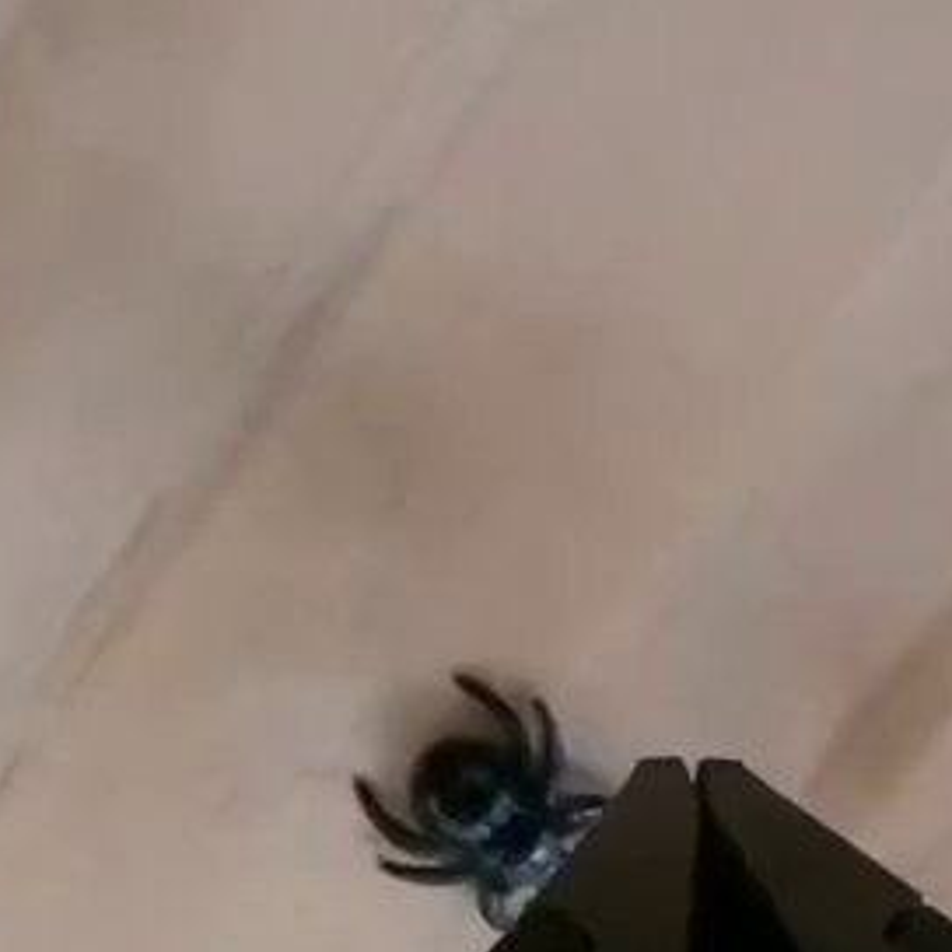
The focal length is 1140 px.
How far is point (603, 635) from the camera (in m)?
0.134
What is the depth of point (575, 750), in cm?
13.6
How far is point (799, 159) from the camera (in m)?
0.127
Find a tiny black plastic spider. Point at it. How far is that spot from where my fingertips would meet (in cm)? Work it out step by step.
Where the fingertips would meet: pixel (705, 803), depth ≈ 10.9 cm
Tiny black plastic spider: pixel (491, 834), depth ≈ 13.5 cm
Ahead = object depth - fingertip depth = 13.5 - 10.9 = 2.6 cm
Right of the fingertips ≈ -2.3 cm
Down from the fingertips ≈ 0.8 cm
Straight-line distance = √(ahead² + right² + down²) = √(2.6² + (-2.3)² + 0.8²) = 3.6 cm
